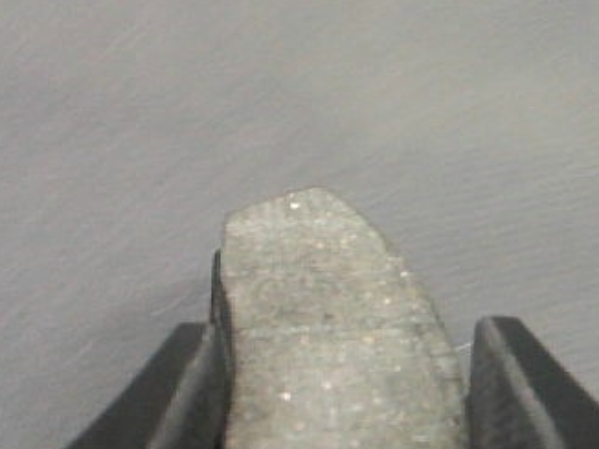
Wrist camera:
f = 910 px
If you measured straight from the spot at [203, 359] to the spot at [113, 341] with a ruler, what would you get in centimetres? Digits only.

11.7

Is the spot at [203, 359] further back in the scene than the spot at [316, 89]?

nope

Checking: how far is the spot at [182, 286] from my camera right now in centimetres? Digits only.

22.0

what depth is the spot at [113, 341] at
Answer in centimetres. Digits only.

21.7

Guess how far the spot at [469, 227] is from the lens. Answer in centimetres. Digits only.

22.7

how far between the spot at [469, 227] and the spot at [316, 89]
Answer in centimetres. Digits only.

5.2

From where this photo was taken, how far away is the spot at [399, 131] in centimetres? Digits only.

22.9

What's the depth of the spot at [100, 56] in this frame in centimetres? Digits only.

22.7

